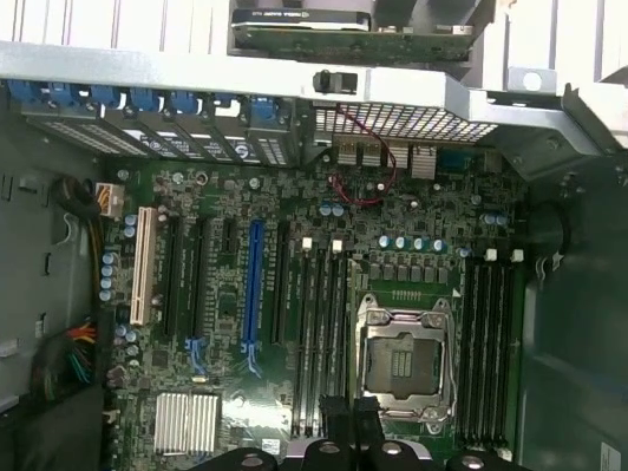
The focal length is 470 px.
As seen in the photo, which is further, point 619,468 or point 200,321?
point 200,321

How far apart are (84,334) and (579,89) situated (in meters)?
0.33

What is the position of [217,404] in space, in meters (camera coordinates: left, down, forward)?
(0.071, 0.125, 0.344)

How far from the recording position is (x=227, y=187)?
1.167 feet

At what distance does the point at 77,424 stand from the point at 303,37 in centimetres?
28.8

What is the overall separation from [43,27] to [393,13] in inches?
11.13

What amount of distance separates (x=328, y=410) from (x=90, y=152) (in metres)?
0.29

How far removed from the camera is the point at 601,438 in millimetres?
246

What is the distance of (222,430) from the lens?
1.142 feet

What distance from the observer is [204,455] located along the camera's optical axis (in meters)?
0.34

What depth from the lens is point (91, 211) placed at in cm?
30.9

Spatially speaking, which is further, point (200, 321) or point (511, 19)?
point (511, 19)

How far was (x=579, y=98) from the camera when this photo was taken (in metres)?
0.21

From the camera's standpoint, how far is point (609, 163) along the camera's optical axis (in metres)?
0.23

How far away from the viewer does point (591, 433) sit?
0.836 ft

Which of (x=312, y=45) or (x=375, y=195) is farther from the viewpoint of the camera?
(x=375, y=195)

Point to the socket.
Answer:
[399, 358]

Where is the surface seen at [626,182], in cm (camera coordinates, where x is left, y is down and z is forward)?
(-16.1, -2.7, 23.4)
